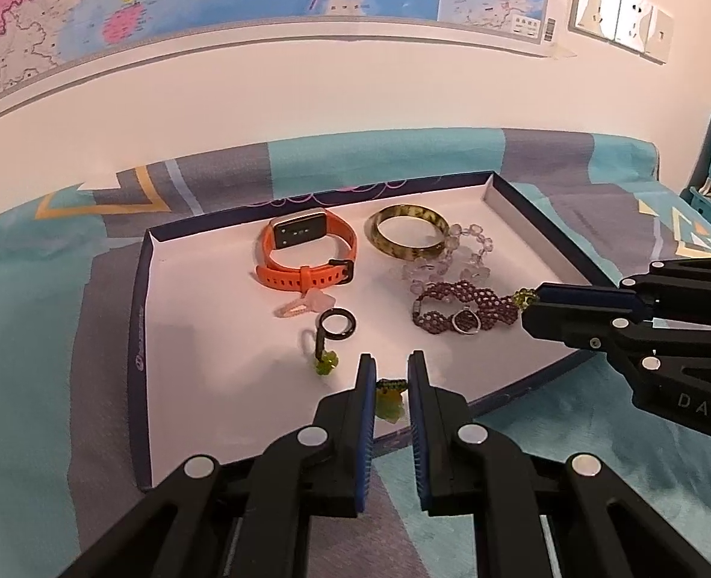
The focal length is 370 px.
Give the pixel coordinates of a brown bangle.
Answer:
(408, 237)

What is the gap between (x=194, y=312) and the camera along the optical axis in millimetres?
222

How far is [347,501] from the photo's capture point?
6.8cm

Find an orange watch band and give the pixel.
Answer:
(307, 255)

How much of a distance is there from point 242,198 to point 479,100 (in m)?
0.26

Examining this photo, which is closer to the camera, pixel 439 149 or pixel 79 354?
pixel 79 354

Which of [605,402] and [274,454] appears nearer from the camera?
[274,454]

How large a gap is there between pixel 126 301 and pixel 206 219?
0.277ft

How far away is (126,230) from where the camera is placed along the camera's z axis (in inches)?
11.69

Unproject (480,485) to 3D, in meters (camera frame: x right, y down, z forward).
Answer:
(0.025, 0.042, 0.067)

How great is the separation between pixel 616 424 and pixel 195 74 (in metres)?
0.40

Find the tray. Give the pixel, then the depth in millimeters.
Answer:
(142,363), 172 millimeters

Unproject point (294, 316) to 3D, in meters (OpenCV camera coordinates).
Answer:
(-0.037, 0.017, 0.225)

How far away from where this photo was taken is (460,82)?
32.3 cm

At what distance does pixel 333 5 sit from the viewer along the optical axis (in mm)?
241

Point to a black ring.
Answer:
(339,324)

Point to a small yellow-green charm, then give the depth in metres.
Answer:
[389, 404], 0.130 metres

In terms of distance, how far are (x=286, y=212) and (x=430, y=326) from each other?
0.441 ft

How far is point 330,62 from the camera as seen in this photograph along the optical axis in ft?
0.92

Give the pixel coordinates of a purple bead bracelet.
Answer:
(458,303)

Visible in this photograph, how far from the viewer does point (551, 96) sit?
0.36m

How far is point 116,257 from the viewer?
258 millimetres

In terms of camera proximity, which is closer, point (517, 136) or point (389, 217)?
point (389, 217)
